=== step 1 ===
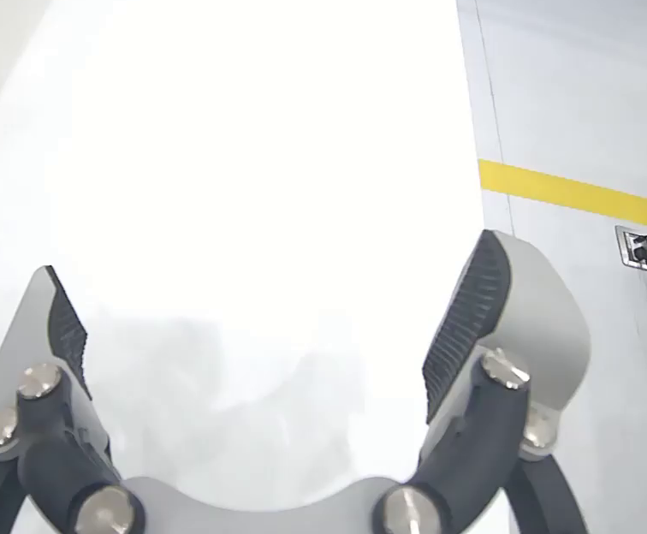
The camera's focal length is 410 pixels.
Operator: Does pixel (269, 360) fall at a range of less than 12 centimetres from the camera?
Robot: No
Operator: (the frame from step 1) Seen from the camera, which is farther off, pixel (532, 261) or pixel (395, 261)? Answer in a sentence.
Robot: Between pixel (395, 261) and pixel (532, 261), the one that lies farther from the camera is pixel (395, 261).
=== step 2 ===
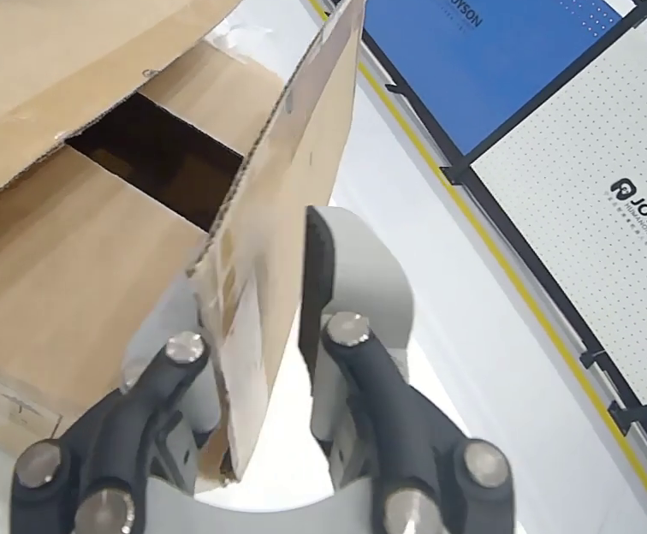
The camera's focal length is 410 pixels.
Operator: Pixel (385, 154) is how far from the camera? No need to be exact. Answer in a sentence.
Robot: From the lens, pixel (385, 154) is about 217 centimetres away.
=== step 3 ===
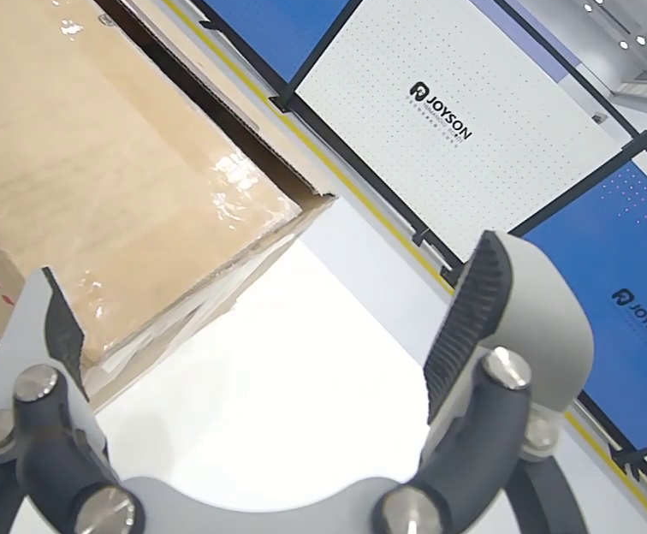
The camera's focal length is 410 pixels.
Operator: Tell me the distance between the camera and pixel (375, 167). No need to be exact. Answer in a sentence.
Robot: From where the picture was taken, pixel (375, 167) is about 255 centimetres away.
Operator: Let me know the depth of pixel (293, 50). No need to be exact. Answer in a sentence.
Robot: The scene depth at pixel (293, 50) is 240 centimetres.
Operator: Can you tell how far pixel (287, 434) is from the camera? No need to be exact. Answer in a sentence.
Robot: The distance from the camera to pixel (287, 434) is 39 centimetres.
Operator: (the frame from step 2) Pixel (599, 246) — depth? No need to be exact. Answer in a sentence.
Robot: The estimated depth of pixel (599, 246) from the camera is 212 centimetres.
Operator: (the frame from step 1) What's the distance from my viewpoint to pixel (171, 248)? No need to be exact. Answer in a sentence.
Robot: Measured from the camera, pixel (171, 248) is 22 centimetres away.
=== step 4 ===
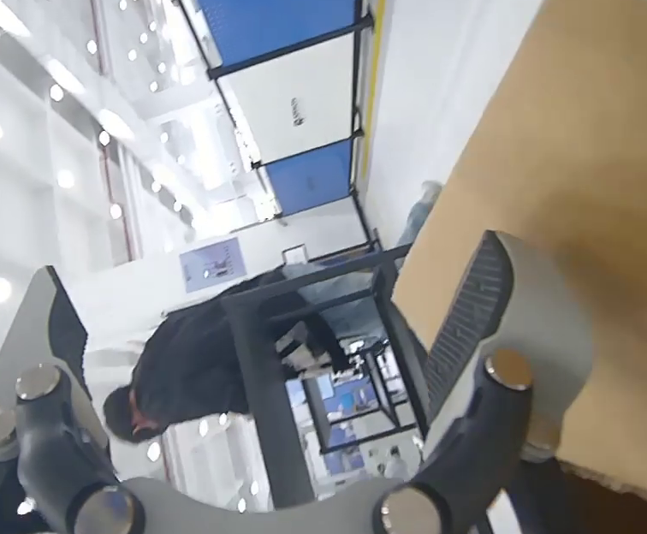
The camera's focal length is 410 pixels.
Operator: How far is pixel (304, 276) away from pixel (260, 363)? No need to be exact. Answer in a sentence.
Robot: The vector from pixel (304, 276) to pixel (260, 363) has a length of 22 centimetres.
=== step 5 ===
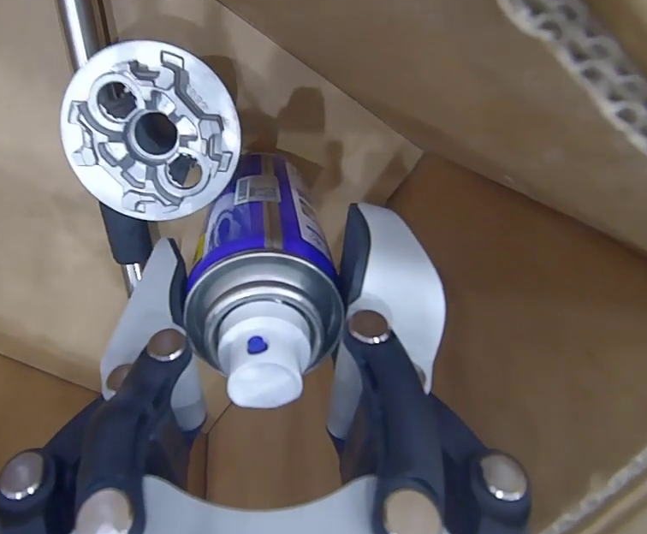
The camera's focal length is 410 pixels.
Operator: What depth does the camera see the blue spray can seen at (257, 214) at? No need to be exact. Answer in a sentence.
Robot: The distance from the camera to the blue spray can seen at (257, 214) is 12 centimetres.
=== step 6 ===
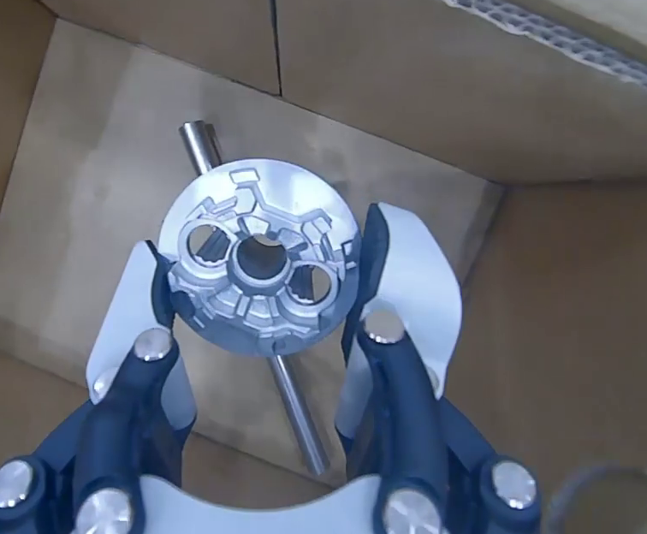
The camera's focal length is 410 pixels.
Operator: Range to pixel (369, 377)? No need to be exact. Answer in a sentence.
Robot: Along the camera's viewing axis, pixel (369, 377) is 9 centimetres out.
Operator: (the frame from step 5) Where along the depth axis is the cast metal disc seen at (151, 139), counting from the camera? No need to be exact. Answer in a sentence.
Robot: The distance from the camera to the cast metal disc seen at (151, 139) is 14 centimetres.
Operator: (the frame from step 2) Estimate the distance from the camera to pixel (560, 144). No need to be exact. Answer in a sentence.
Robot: The distance from the camera to pixel (560, 144) is 214 centimetres.
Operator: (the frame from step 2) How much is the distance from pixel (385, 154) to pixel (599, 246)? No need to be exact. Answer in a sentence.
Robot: The vector from pixel (385, 154) to pixel (599, 246) has a length of 113 centimetres.
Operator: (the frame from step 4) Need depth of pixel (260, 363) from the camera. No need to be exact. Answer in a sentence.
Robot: The distance from the camera to pixel (260, 363) comes out to 92 centimetres.
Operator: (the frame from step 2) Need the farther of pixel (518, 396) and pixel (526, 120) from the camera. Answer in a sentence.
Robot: Of pixel (518, 396) and pixel (526, 120), the one sitting further away is pixel (526, 120).
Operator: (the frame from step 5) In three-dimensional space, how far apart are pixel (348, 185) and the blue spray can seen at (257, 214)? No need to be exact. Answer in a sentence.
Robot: A string stretched from pixel (348, 185) to the blue spray can seen at (257, 214) would measure 11 centimetres.
